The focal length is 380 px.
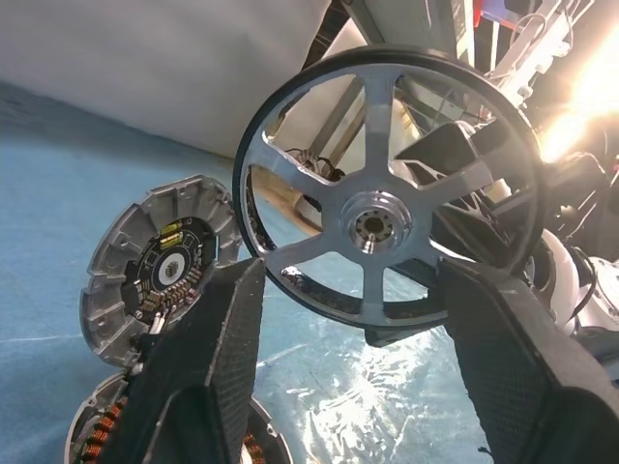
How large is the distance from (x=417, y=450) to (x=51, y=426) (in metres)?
0.249

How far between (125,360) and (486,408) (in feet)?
0.473

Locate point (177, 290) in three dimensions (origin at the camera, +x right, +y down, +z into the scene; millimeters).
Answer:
(-65, 27, 183)

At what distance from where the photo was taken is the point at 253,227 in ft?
0.423

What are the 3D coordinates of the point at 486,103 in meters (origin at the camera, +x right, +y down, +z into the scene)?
(0.041, -0.031, 0.089)

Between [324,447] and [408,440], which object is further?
[408,440]

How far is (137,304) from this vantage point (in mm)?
162

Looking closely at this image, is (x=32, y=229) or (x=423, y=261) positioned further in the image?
(x=32, y=229)

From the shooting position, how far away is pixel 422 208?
0.102m

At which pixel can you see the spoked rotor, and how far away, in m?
(387, 192), 0.101 m

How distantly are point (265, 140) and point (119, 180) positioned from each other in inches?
15.30

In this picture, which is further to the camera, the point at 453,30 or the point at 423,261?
the point at 453,30

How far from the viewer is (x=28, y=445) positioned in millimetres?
151

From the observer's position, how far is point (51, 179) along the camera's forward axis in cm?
34.7

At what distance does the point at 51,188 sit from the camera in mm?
332

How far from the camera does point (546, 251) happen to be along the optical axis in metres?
0.182

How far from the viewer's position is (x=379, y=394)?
334 mm

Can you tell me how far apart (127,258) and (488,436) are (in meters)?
0.131

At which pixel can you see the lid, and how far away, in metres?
(160,269), 0.168 metres
